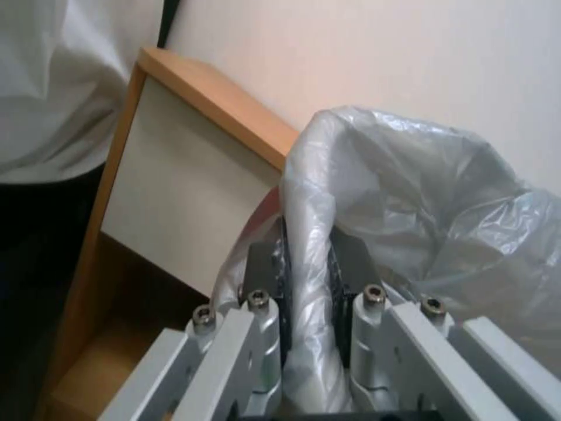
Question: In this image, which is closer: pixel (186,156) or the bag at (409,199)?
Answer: Looks like the bag at (409,199).

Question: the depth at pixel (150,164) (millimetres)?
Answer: About 313 millimetres.

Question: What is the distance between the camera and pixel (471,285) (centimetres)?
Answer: Its depth is about 17.5 centimetres.

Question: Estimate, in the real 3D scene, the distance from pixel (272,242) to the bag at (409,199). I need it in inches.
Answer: It comes to 3.8 inches.

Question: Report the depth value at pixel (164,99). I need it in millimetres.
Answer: About 296 millimetres from the camera.

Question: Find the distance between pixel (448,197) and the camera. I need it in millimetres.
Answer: That's 173 millimetres.

